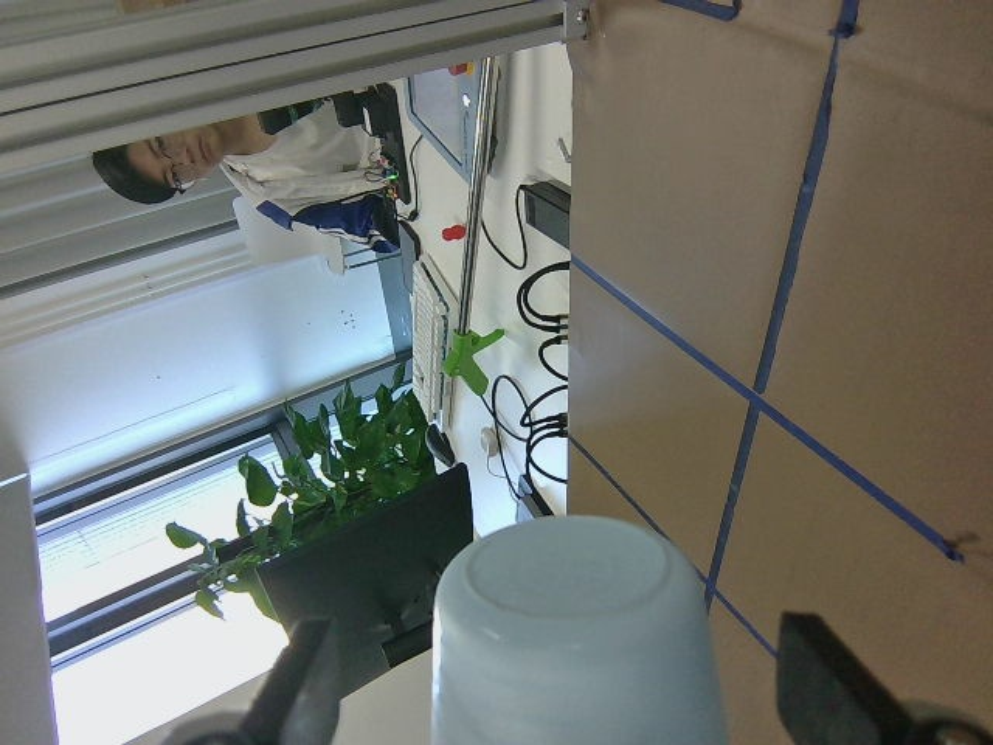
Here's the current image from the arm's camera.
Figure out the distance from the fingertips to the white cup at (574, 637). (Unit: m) 0.024 m
